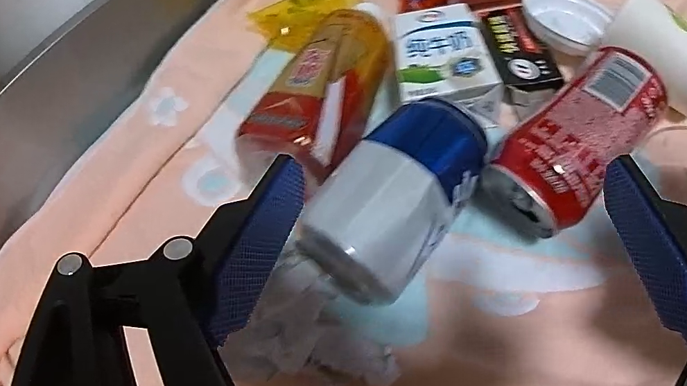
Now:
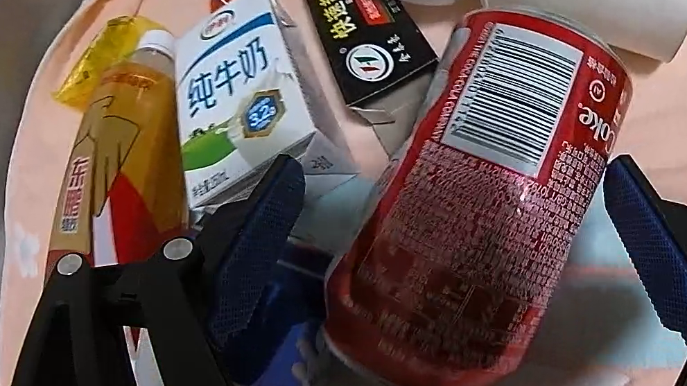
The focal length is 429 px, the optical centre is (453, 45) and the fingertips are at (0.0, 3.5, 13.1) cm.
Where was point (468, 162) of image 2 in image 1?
[593, 98]
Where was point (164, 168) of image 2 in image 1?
[374, 80]
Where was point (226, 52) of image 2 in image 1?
[438, 32]
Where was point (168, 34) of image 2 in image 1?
[380, 9]
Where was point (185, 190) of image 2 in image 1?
[398, 92]
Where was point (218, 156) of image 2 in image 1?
[430, 80]
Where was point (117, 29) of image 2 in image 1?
out of view
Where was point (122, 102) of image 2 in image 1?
[359, 32]
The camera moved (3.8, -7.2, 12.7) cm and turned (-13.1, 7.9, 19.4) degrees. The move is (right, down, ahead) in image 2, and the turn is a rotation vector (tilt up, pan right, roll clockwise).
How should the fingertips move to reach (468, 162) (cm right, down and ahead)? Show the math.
Same point in image 1: (593, 98)
Lens distortion: small
Corrected for the turn = (593, 98) rotated by (13.1, -7.9, -19.4) degrees = (525, -38)
Disparity in y = -38 - 162 = -200 px
Pixels from centre = -38 - 45 = -83 px
Depth = (focal length * move down - pixels from centre * move ahead) / disparity = (429 * (-7.2) - (-83) * 12.7) / (-200) = (-3088.8 - (-1054.1)) / (-200) = -2034.7 / (-200) = 10.2 cm
Right of the camera = (x - centre x) * depth / focal length = (468 - 453) * 10.2 / 429 = 0.4 cm
Down from the camera = (y - centre y) * depth / focal length = (162 - 45) * 10.2 / 429 = 2.8 cm
From the fingertips = (right, down, depth) - fingertips = (0.4, 2.8, 10.2) - (0.0, 3.5, 13.1) = (0.4, -0.7, -2.9) cm
If I closed now, would that point be between the fingertips? maybe
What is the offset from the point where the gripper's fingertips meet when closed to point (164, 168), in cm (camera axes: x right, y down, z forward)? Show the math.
Same point in image 1: (374, 80)
Lens distortion: too large to triangulate
Depth by eye: about 15.5 cm
Right of the camera: about -13.0 cm
Down from the camera: about 5.6 cm
From the fingertips = (right, down, depth) - fingertips = (-13.0, 5.6, 15.5) - (0.0, 3.5, 13.1) = (-13.0, 2.1, 2.4) cm
If I closed now, would that point be between the fingertips? no
